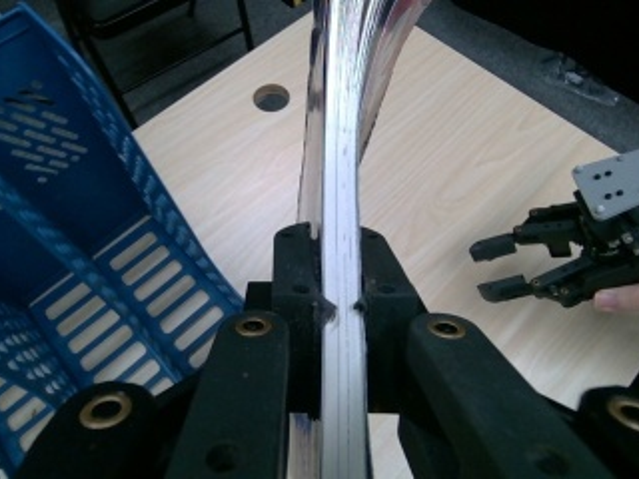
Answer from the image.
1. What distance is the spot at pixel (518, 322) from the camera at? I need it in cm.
It's roughly 46.6 cm from the lens.
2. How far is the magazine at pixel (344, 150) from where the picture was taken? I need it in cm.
Looks like 9.0 cm.
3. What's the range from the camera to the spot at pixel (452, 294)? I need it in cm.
The spot at pixel (452, 294) sits about 47.6 cm away.
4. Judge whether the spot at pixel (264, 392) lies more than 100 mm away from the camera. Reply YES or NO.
NO
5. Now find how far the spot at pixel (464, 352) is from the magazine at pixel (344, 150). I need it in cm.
That's roughly 4.5 cm.
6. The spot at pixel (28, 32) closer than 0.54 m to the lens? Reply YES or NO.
YES
